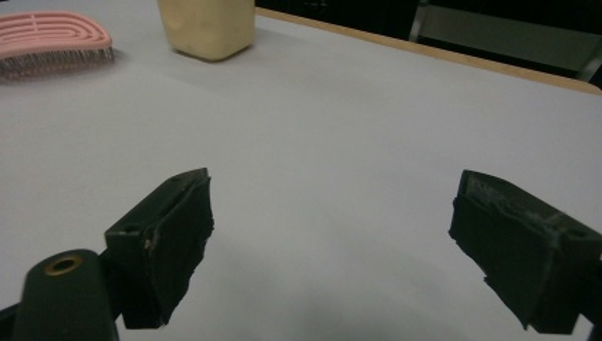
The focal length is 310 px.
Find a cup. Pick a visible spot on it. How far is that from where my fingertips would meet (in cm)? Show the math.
Where the fingertips would meet: at (324, 188), depth ≈ 11.2 cm
Cup: at (206, 26), depth ≈ 31.0 cm
Ahead = object depth - fingertip depth = 31.0 - 11.2 = 19.8 cm
Right of the fingertips ≈ -10.4 cm
Down from the fingertips ≈ -15.2 cm
Total distance = √(ahead² + right² + down²) = √(19.8² + (-10.4)² + (-15.2)²) = 27.0 cm
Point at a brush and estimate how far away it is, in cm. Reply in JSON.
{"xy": [48, 39], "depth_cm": 28.7}
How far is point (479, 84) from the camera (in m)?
0.335
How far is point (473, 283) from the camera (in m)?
0.161
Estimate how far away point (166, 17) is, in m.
0.327
